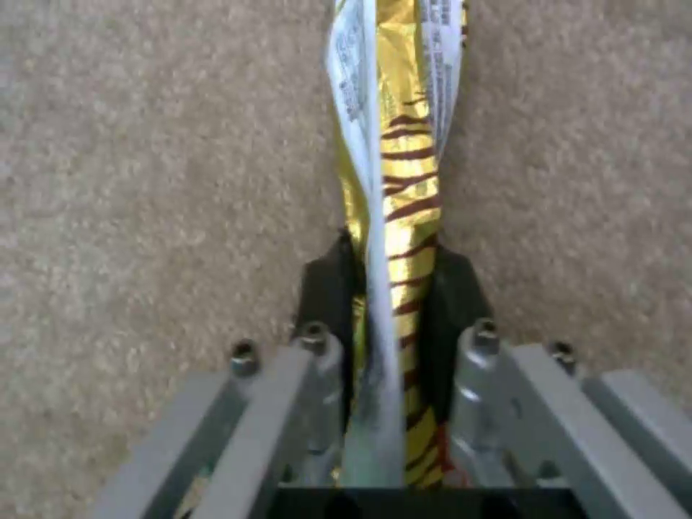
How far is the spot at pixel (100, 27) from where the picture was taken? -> Approximately 6.7 in.
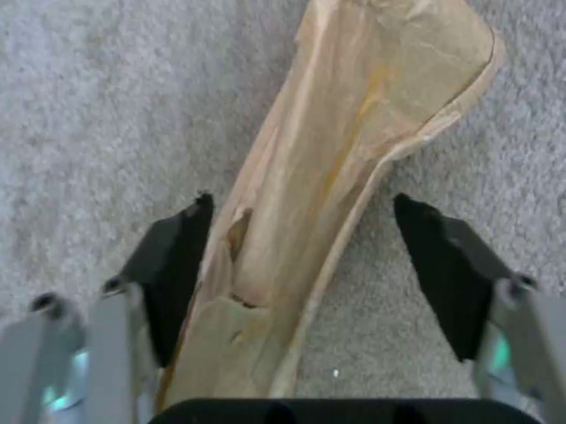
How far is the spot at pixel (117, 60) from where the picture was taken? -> Approximately 6.1 in.
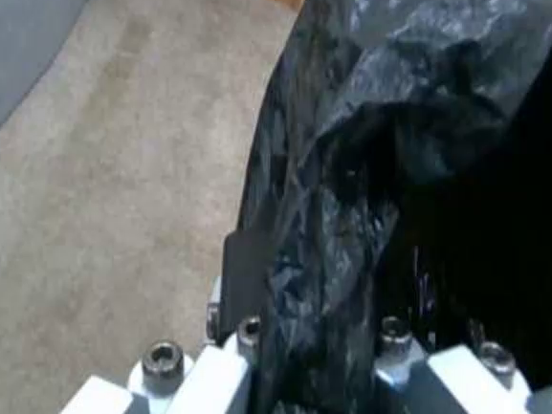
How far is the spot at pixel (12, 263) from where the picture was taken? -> Approximately 21.4 in.
